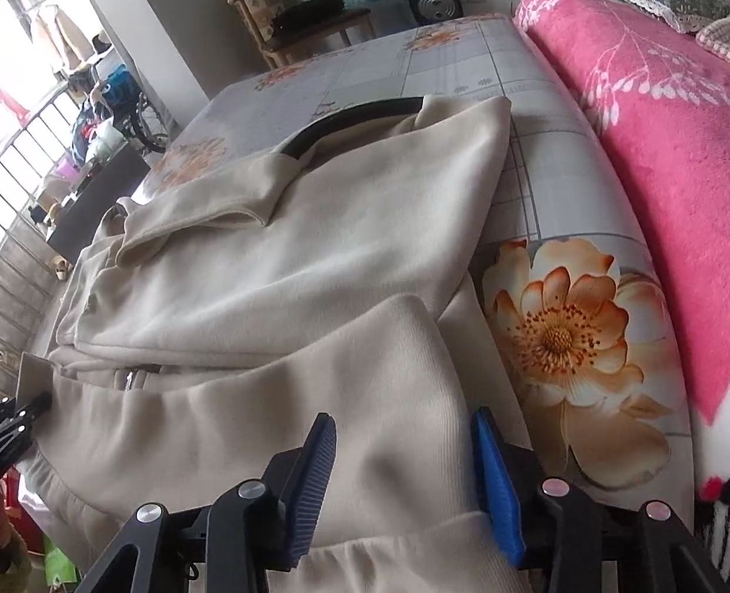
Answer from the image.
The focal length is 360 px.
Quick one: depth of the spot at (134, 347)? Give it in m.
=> 0.218
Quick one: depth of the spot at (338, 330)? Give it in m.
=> 0.151
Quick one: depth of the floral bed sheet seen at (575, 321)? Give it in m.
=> 0.131
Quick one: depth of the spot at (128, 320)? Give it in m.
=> 0.257
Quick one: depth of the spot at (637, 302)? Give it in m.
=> 0.123
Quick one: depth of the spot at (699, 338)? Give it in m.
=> 0.108
